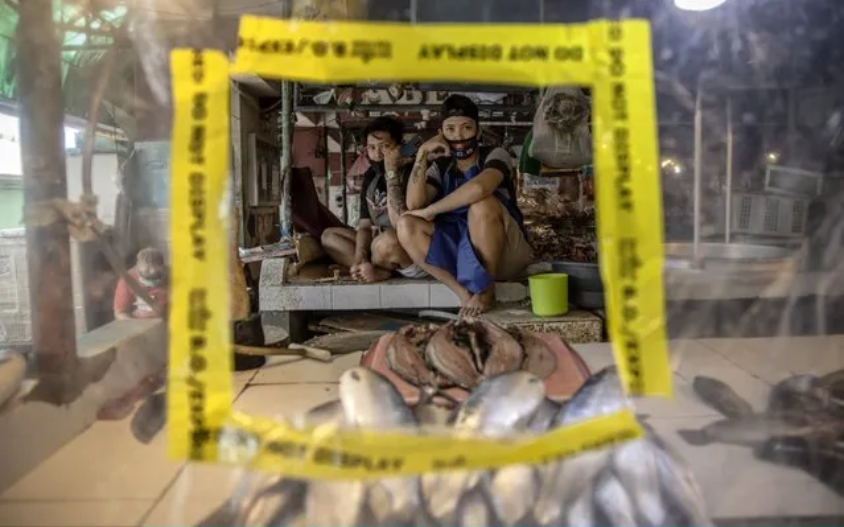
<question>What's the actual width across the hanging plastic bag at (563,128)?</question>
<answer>about 27 centimeters</answer>
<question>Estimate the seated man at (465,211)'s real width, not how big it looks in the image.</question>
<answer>about 51 centimeters</answer>
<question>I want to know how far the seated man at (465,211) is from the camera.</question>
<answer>about 371 centimeters</answer>
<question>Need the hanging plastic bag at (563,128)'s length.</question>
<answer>about 40 centimeters</answer>
